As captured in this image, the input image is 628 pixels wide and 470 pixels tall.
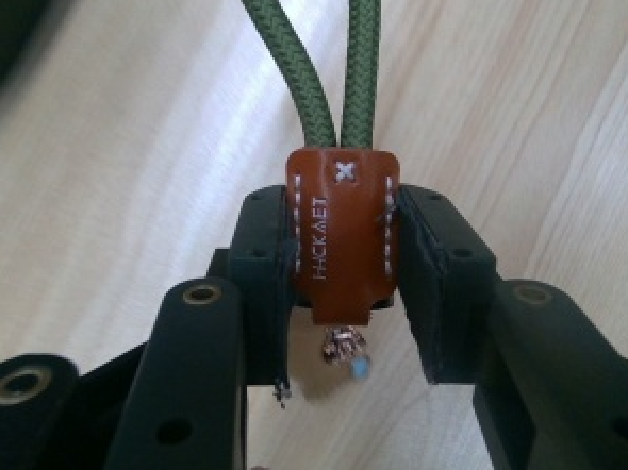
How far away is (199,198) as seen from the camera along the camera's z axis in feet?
0.54

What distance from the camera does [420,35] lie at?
16.6cm

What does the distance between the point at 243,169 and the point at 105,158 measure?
0.05 metres

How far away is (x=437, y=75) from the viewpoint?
0.543 ft

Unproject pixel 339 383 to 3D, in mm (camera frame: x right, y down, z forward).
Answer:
(9, 53, 165)

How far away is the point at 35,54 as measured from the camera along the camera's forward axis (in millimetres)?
165

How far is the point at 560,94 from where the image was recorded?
16.6 cm

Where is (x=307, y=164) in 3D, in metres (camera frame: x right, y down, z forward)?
(-0.001, -0.014, 0.092)

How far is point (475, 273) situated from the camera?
78 mm

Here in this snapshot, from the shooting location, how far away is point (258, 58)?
165 millimetres

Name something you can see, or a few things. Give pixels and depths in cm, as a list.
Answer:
- wooden table [607,137]: 16.6 cm

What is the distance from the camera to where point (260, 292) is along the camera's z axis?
0.264ft

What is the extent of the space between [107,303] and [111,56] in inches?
3.49

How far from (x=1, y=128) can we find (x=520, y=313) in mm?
179

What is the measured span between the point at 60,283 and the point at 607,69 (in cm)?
21.2
